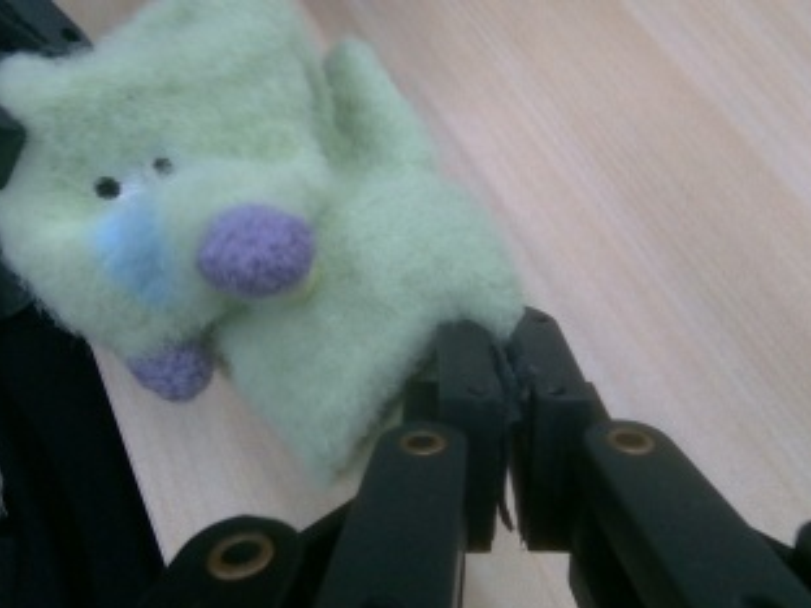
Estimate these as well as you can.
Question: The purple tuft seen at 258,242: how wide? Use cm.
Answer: 1.8 centimeters

